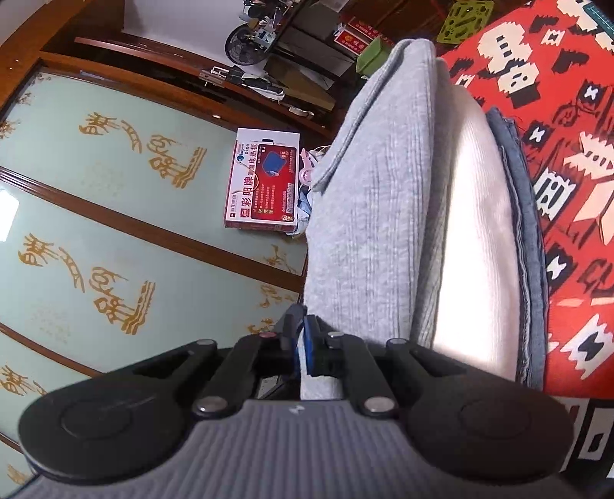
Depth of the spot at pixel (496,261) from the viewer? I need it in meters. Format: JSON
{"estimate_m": 0.097}
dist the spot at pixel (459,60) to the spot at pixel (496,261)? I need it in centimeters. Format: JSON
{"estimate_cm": 28.4}
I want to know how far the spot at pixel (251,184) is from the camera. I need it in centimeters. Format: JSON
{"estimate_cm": 130.3}
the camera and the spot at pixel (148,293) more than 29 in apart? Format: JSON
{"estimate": true}
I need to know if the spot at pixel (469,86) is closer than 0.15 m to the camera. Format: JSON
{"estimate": false}
